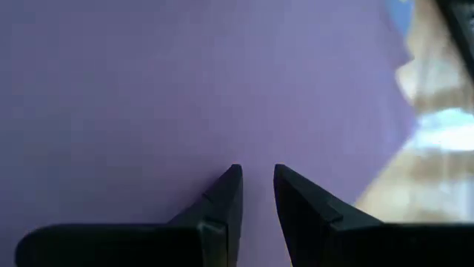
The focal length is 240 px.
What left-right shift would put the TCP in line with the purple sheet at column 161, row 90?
0.043 m left

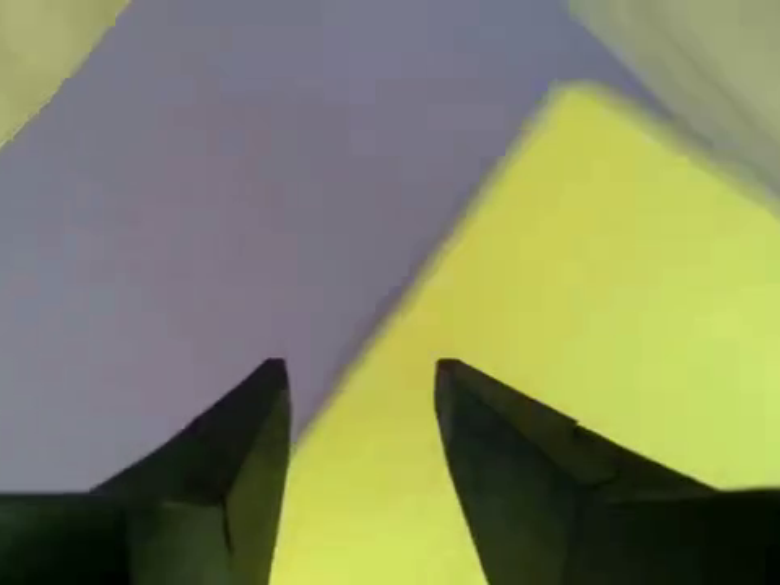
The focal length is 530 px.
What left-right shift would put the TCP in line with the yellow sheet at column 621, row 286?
0.091 m right

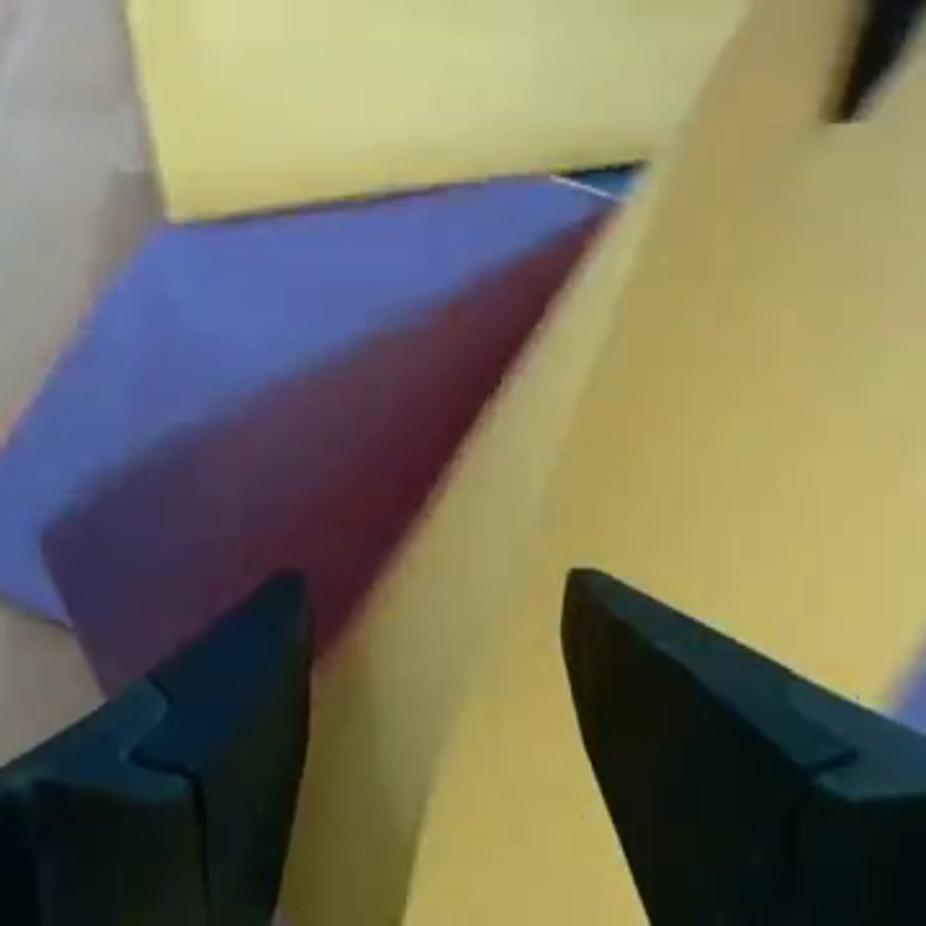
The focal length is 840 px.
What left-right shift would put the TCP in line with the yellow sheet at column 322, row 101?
0.032 m left

